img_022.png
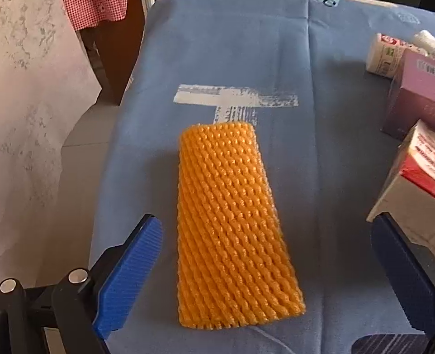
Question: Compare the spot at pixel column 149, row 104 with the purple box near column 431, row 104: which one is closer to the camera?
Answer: purple box near column 431, row 104

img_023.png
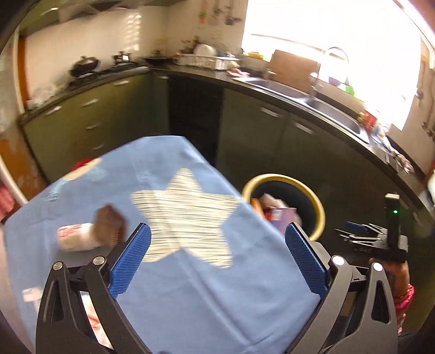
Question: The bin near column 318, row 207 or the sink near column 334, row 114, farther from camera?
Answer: sink

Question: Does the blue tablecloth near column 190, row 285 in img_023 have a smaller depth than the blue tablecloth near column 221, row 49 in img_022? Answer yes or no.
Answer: Yes

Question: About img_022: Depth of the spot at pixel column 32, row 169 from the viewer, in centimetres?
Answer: 69.6

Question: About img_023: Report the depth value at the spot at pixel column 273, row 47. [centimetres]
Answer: 95.1

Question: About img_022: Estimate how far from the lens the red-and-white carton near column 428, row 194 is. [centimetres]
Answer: 11.1

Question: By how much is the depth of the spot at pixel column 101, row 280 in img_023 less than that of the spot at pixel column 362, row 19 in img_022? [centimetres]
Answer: 26.6

